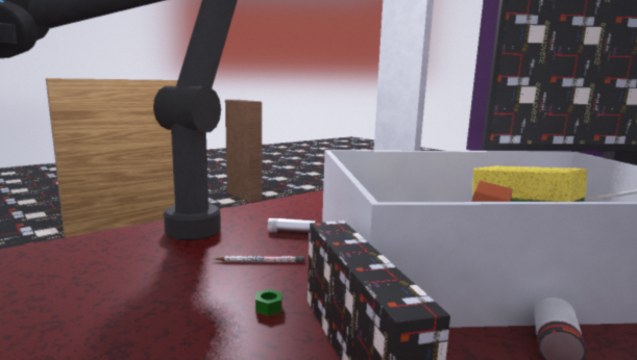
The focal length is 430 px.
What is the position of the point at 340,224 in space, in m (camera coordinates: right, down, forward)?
(0.021, 0.044, 0.426)

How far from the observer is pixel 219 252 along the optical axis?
1.856ft

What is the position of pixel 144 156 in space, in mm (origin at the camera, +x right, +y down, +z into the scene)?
(-987, -133, 2412)

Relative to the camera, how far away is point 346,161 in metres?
0.666

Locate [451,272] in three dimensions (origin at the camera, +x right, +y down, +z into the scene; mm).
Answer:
(120, 84, 399)

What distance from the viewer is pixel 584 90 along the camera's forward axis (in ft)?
2.479

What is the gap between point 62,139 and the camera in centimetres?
212.1

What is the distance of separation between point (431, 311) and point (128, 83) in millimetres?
2369

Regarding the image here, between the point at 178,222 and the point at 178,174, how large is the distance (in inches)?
2.63

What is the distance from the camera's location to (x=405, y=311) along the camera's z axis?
26.7 cm

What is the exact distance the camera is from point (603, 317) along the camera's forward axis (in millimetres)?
429

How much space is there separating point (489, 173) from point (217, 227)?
14.67 inches

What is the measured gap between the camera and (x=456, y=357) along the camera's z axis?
1.201 ft

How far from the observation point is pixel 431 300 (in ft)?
0.926

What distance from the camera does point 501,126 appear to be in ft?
2.459
